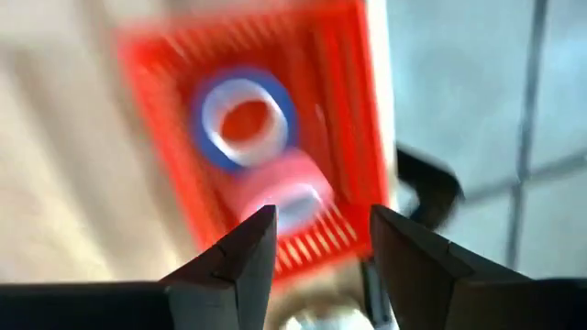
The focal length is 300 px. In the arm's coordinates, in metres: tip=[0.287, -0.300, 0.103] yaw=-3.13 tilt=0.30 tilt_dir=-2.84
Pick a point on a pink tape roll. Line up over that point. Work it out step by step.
Pink tape roll: pixel (286, 192)
Going straight down, the gripper lands at: (285, 167)
Gap right in the image ~ 0.000 m
Gap up in the image ~ -0.013 m
Image right, in the arm's axes = (cos(yaw), sin(yaw)) = (cos(-3.13), sin(-3.13)) = (-1.000, -0.012)
Image up, in the arm's axes = (-sin(yaw), cos(yaw)) = (0.012, -1.000)
Move = gap right * image right + gap up * image up = 0.000 * (-1.000, -0.012) + (-0.013) * (0.012, -1.000) = (0.000, 0.013) m
Goal = tip + move = (0.287, -0.300) + (0.000, 0.013) = (0.287, -0.287) m
Length of the move = sqrt(0.000**2 + 0.013**2) = 0.013 m
Already lined up (within 0.02 m)? 0.013 < 0.02, so yes
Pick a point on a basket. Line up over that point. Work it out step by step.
Basket: pixel (345, 111)
Going straight down, the gripper lands at: (285, 167)
Gap right in the image ~ 0.036 m
Gap up in the image ~ 0.032 m
Image right, in the arm's axes = (cos(yaw), sin(yaw)) = (cos(-3.13), sin(-3.13)) = (-1.000, -0.012)
Image up, in the arm's axes = (-sin(yaw), cos(yaw)) = (0.012, -1.000)
Move = gap right * image right + gap up * image up = 0.036 * (-1.000, -0.012) + 0.032 * (0.012, -1.000) = (-0.036, -0.032) m
Goal = tip + move = (0.287, -0.300) + (-0.036, -0.032) = (0.251, -0.332) m
Length of the move = sqrt((-0.036)**2 + (-0.032)**2) = 0.048 m
Already lined up (within 0.02 m)? 0.048 >= 0.02, so no
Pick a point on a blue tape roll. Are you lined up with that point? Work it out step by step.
Blue tape roll: pixel (204, 129)
Going straight down, the gripper lands at: (285, 167)
Gap right in the image ~ -0.043 m
Gap up in the image ~ 0.023 m
Image right, in the arm's axes = (cos(yaw), sin(yaw)) = (cos(-3.13), sin(-3.13)) = (-1.000, -0.012)
Image up, in the arm's axes = (-sin(yaw), cos(yaw)) = (0.012, -1.000)
Move = gap right * image right + gap up * image up = -0.043 * (-1.000, -0.012) + 0.023 * (0.012, -1.000) = (0.043, -0.022) m
Goal = tip + move = (0.287, -0.300) + (0.043, -0.022) = (0.330, -0.322) m
Length of the move = sqrt(0.043**2 + (-0.022)**2) = 0.048 m
Lined up (within 0.02 m)? 0.048 >= 0.02, so no
